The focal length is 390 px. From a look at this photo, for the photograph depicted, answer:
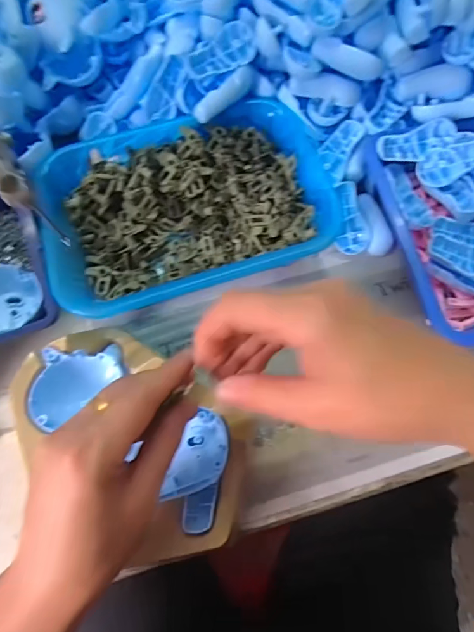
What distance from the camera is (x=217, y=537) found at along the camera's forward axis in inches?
10.89

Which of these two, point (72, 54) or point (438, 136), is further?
point (72, 54)

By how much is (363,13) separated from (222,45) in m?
0.12

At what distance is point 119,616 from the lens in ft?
1.26

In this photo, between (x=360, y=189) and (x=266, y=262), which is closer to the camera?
(x=266, y=262)

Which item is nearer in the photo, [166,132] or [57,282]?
[57,282]

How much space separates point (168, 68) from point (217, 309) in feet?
0.99

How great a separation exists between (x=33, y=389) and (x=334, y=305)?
0.25 metres

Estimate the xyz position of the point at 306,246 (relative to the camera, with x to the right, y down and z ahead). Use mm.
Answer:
(60, -61, 340)

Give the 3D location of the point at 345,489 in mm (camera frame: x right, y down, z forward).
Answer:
(87, 139, 314)

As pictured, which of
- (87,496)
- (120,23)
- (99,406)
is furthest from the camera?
(120,23)

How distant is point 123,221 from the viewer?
37.8 centimetres

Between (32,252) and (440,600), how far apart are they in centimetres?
51.7

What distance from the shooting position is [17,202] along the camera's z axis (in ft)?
0.64

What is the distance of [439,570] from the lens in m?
0.41

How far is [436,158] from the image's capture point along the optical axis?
0.36m

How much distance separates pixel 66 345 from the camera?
1.048 feet

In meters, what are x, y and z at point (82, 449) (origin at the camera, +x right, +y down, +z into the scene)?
(-0.072, 0.062, 0.182)

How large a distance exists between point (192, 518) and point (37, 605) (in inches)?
4.43

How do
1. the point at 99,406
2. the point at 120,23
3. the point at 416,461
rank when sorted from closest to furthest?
the point at 99,406
the point at 416,461
the point at 120,23

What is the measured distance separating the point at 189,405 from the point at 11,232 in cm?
27.3

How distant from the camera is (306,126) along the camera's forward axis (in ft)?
1.27

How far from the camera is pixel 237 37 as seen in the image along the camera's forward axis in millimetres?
363
